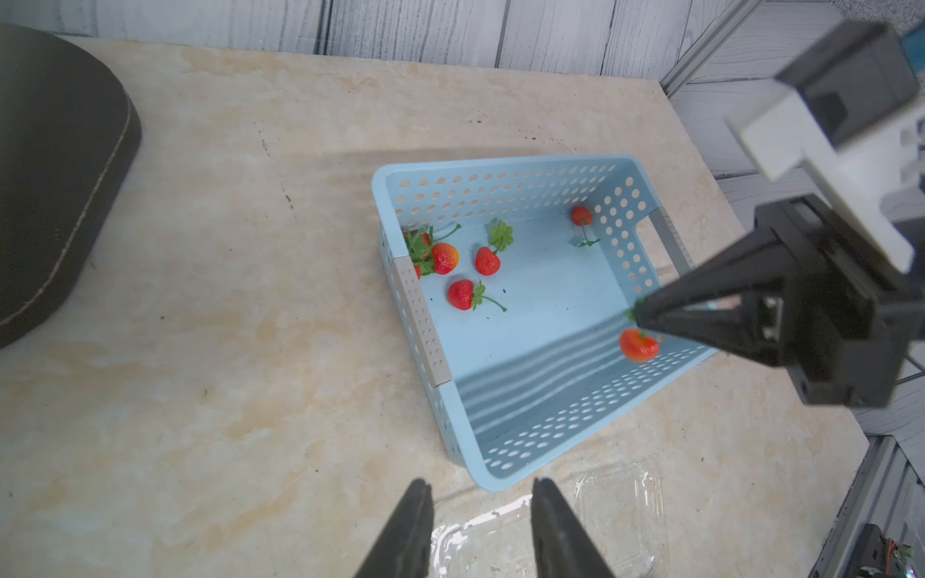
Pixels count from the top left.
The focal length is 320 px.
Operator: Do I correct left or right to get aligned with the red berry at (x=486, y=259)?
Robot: right
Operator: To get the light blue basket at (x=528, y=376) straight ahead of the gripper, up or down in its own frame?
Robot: down
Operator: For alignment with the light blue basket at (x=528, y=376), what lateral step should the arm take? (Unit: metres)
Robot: 0.055 right
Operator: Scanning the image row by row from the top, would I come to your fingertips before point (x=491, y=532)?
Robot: yes
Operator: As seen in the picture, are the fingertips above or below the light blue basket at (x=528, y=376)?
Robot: below
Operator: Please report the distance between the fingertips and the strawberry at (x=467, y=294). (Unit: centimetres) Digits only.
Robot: 19.5
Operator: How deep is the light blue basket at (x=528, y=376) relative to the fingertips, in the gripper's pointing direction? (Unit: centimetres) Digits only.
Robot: 17.5
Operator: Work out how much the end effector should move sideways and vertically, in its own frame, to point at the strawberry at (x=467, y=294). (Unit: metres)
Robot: 0.001 left, 0.036 down
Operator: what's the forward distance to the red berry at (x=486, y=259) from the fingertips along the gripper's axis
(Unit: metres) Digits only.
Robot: 0.225
